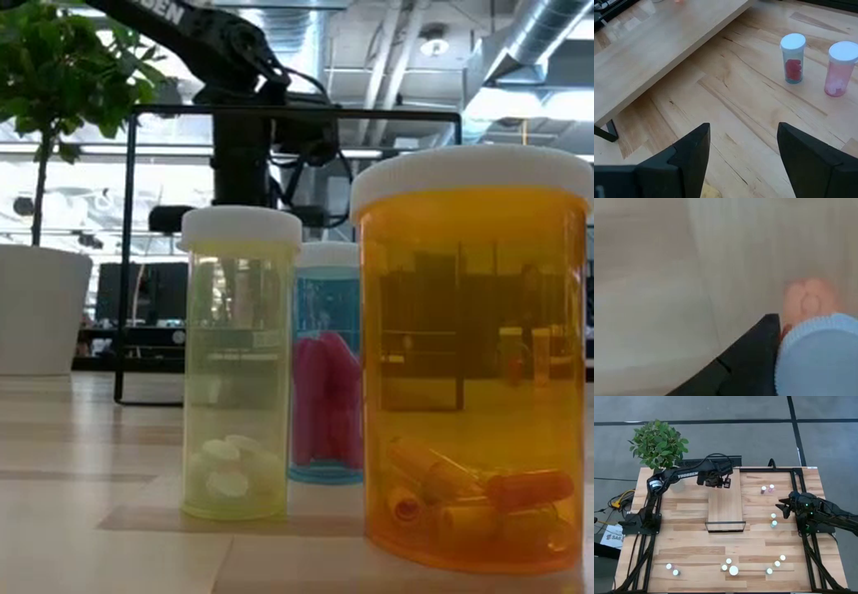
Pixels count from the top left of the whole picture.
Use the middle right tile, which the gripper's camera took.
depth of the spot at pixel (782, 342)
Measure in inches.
3.4 inches.
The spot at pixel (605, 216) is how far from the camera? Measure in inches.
8.0 inches.
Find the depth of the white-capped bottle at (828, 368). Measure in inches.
3.1 inches.
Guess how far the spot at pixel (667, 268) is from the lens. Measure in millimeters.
203 millimeters.
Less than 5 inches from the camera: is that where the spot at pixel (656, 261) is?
No.
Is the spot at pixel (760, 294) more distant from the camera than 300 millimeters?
No.
